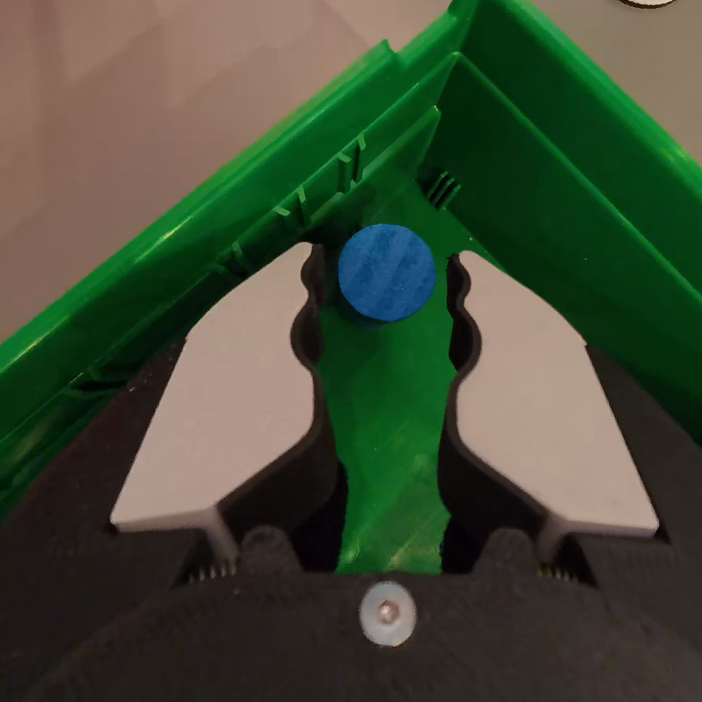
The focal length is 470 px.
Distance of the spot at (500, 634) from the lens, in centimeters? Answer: 5.1 cm.
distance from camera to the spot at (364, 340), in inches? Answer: 8.0 in.
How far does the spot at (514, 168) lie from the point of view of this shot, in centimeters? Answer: 14.8 cm.
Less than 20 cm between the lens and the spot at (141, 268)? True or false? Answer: True.
